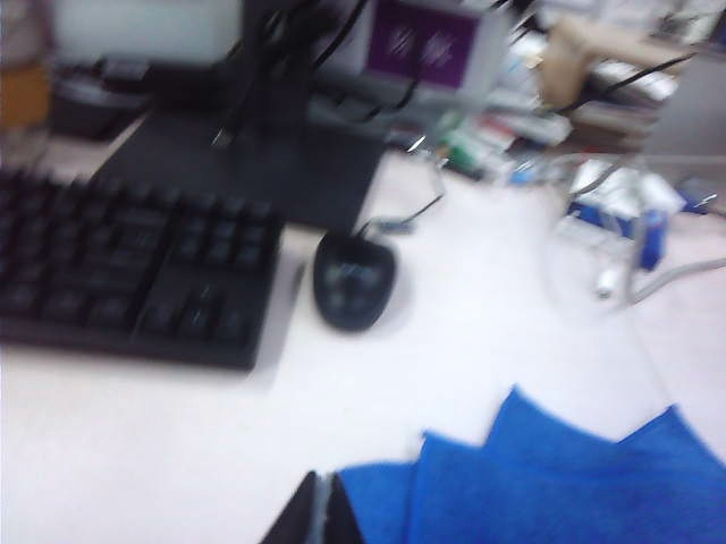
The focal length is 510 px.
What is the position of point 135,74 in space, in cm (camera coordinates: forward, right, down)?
(52.6, -24.1, -20.3)

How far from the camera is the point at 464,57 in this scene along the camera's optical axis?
549mm

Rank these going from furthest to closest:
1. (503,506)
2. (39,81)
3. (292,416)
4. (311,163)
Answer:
(311,163) > (39,81) > (292,416) > (503,506)

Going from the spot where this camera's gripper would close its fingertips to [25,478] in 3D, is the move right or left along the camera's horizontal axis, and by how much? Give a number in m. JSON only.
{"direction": "left", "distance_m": 0.147}

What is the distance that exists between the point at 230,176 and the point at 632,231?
1.249 feet

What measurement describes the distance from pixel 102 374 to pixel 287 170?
0.262 meters

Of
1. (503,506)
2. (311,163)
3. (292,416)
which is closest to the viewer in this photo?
(503,506)

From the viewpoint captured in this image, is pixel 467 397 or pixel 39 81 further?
pixel 39 81

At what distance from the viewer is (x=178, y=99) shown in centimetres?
54.5

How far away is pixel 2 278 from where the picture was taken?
277 millimetres

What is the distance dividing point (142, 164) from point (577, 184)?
43.7cm

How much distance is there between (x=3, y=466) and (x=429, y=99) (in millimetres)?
501

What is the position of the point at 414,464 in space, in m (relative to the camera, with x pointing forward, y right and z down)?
(0.267, 0.022, 0.099)

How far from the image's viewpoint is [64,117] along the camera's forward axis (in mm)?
501

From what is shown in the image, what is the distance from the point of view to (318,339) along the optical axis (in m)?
0.335

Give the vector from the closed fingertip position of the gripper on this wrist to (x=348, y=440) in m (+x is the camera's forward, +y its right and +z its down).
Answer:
(0.186, -0.004, 0.053)

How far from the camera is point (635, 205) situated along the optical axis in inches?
21.28

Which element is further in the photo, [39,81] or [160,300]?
[39,81]

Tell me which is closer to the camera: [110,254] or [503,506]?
[503,506]

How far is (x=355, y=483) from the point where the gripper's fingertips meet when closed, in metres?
0.174

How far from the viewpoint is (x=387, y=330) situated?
35.4 centimetres

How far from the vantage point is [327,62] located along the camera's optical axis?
0.551m

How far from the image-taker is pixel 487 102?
23.19 inches

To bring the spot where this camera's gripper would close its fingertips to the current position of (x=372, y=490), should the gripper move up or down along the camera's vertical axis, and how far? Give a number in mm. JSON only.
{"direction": "down", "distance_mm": 69}

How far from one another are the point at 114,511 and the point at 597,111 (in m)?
0.663

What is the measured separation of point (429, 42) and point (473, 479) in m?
0.445

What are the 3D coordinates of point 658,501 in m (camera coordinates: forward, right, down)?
(0.258, 0.143, 0.114)
